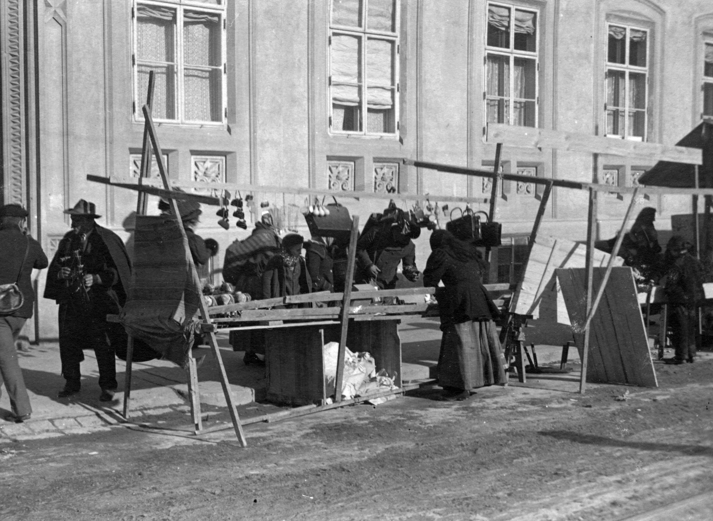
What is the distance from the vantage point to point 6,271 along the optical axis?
24.5ft

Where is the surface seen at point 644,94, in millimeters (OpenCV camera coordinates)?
(5375, -3097, 16953)

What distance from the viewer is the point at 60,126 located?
36.2ft

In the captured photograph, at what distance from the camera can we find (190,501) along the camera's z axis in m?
5.29

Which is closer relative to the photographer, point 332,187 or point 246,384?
point 246,384

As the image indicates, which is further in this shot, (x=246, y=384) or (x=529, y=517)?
(x=246, y=384)

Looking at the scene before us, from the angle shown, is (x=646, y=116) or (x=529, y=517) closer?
(x=529, y=517)

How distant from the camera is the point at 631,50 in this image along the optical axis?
55.2ft

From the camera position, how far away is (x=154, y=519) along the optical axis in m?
4.97

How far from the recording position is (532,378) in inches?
376

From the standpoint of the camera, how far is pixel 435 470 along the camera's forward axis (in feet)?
19.6

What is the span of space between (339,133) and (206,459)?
787 cm

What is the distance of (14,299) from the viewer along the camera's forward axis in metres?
7.36

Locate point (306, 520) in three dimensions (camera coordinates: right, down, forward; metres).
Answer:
(-0.27, 1.42, 4.98)

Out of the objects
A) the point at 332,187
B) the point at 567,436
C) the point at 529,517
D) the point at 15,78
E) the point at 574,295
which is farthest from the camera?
the point at 332,187

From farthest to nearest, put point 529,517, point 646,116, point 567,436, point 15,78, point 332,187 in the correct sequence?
1. point 646,116
2. point 332,187
3. point 15,78
4. point 567,436
5. point 529,517

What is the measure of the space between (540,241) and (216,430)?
3.83m

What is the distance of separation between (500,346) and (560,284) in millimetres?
850

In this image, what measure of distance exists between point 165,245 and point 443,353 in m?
2.92

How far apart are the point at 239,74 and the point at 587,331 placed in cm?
619

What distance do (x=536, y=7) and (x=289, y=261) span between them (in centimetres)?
820

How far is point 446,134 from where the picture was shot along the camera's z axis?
14.3 m

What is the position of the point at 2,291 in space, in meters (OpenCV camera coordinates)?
(-2.85, 0.25, 7.32)
